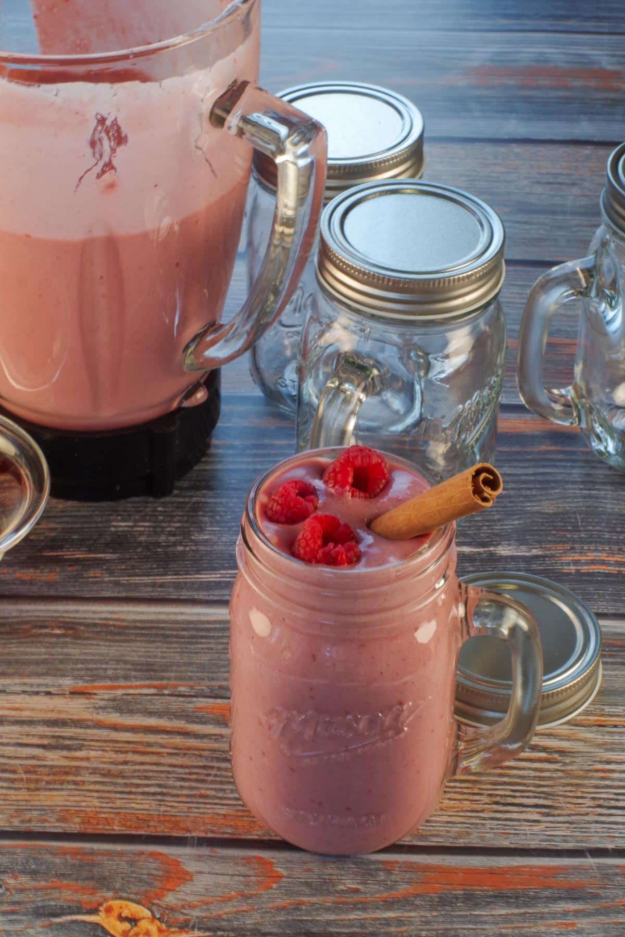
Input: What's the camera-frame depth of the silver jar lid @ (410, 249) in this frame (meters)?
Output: 0.714m.
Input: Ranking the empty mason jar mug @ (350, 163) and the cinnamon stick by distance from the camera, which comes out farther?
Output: The empty mason jar mug.
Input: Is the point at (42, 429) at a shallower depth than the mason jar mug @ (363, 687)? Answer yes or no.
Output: No.
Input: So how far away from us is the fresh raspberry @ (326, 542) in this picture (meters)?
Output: 0.583m.
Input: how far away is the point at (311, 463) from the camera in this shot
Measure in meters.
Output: 0.618m.
